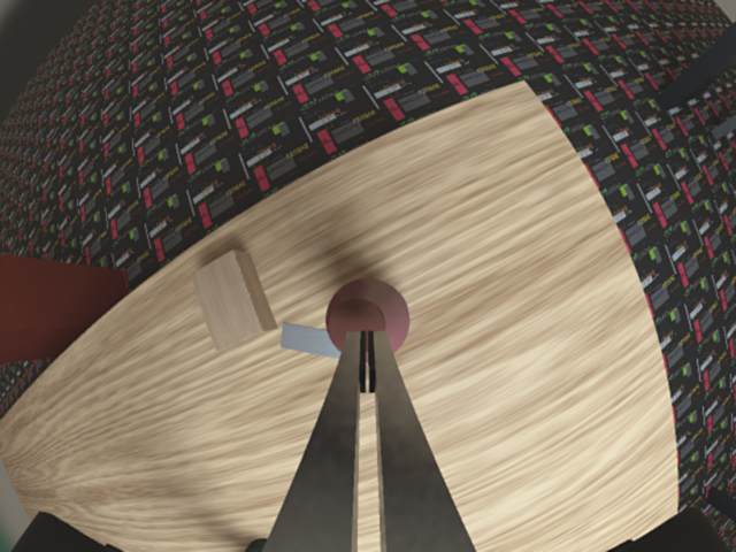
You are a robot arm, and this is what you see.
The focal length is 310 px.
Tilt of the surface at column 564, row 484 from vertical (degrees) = 90°
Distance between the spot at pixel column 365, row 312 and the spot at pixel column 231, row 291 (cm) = 19 centimeters
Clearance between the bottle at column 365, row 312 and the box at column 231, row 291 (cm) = 8 centimeters
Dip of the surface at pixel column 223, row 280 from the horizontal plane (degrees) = 0°
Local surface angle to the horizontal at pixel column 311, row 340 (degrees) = 0°
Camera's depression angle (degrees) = 82°
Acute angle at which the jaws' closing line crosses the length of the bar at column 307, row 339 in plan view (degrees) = 8°
